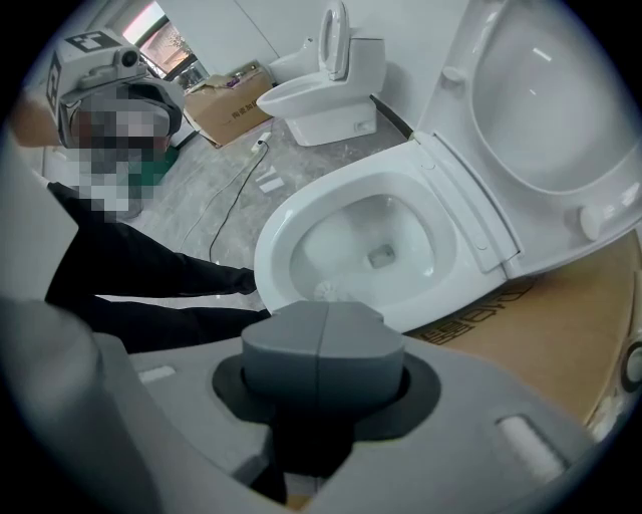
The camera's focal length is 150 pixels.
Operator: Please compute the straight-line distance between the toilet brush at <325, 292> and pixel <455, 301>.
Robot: ~12.5 in
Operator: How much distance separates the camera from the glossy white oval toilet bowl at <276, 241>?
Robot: ~12.1 in
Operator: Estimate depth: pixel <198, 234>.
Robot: ~40.4 in
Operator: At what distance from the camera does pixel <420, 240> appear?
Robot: ~14.6 in
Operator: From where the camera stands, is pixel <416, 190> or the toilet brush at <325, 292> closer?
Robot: pixel <416, 190>
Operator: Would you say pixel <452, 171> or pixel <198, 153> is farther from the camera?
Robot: pixel <198, 153>
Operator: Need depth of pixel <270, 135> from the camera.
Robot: ~43.5 in
